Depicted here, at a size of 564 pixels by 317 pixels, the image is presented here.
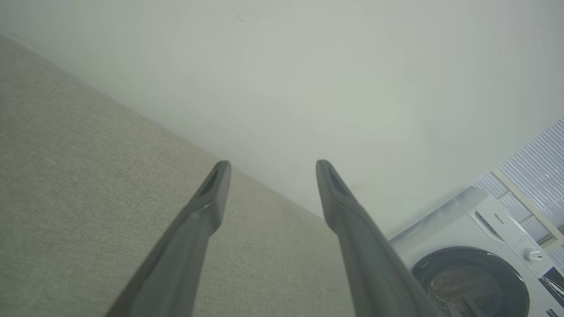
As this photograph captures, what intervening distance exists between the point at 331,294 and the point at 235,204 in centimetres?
24.7

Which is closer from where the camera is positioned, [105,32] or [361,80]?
[105,32]

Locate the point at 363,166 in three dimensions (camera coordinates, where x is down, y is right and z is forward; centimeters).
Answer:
(5.7, 32.5, 83.6)

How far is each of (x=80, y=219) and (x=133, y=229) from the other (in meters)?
0.048

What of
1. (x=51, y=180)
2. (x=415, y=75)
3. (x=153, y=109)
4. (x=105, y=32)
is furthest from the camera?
(x=415, y=75)

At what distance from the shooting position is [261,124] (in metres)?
0.654

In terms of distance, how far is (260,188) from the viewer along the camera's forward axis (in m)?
0.506

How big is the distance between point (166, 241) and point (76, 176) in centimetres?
23.8

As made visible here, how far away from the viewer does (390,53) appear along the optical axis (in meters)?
0.630

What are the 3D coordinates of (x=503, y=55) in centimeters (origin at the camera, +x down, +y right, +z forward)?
(-32.8, 76.3, 68.3)

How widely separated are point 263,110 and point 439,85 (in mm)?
618

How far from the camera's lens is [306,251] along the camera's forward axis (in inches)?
17.28

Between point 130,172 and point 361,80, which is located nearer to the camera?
point 130,172

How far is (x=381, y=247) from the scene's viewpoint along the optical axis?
63mm

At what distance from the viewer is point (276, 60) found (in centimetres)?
57.0

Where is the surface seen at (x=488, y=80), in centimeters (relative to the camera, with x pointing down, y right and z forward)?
(-25.3, 74.8, 73.0)

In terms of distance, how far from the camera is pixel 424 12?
1.933 ft

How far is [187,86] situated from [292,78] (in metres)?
0.281

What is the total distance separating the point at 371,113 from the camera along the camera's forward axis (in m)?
0.723

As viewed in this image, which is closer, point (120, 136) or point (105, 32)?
point (120, 136)

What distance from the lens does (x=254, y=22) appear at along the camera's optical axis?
51.4 cm

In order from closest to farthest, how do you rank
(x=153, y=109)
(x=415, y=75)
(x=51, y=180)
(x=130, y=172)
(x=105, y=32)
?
(x=51, y=180) < (x=130, y=172) < (x=105, y=32) < (x=153, y=109) < (x=415, y=75)

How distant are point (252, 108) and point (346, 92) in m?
0.293
